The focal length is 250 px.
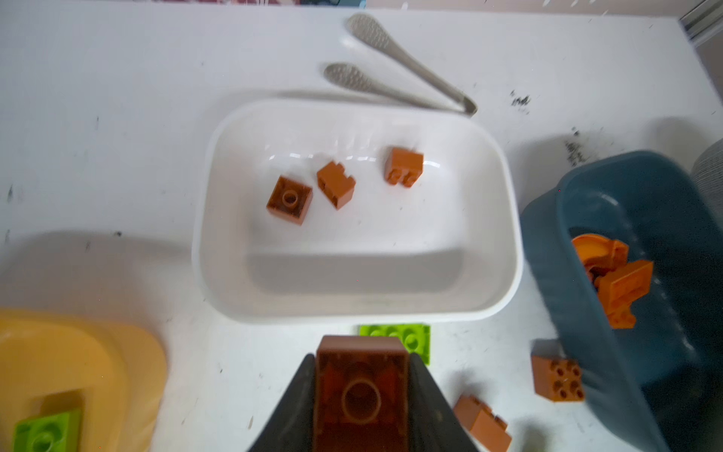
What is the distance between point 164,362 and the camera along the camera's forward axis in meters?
0.20

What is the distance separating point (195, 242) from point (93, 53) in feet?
0.88

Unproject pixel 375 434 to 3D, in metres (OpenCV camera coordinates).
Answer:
(0.005, 0.061, 0.077)

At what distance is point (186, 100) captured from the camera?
0.27 metres

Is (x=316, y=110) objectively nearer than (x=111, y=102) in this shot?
Yes

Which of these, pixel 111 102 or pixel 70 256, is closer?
pixel 70 256

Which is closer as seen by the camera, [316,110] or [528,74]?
[316,110]

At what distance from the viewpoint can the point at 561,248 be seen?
215 millimetres

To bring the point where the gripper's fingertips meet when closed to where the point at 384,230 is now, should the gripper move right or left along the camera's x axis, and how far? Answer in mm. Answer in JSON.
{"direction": "right", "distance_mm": 26}

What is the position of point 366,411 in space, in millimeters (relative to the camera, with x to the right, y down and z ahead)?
(2, 55, 78)

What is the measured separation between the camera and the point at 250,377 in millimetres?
212

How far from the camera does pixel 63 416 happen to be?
175 mm

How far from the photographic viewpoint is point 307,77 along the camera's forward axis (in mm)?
295

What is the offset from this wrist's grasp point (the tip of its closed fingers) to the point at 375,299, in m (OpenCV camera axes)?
(0.015, 0.018, 0.145)

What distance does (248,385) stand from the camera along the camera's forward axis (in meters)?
0.21

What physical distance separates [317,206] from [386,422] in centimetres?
19.5

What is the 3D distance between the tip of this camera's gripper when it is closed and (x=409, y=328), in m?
0.15

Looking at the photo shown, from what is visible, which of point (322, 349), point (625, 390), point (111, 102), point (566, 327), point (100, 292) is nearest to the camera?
point (322, 349)

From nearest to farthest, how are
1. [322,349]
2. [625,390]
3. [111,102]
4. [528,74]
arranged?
[322,349] → [625,390] → [111,102] → [528,74]

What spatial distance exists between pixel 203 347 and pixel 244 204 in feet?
0.39

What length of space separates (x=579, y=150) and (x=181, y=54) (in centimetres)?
48.6

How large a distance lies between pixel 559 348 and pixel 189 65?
1.564 ft

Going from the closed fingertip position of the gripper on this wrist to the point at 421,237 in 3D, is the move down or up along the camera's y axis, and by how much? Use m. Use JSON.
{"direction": "up", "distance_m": 0.035}

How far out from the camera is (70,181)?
0.23 m

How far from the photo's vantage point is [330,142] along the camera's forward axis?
250 millimetres

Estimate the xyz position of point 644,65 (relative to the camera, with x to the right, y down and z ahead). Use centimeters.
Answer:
(42.3, -21.5, 37.7)

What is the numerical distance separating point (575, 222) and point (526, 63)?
0.21 metres
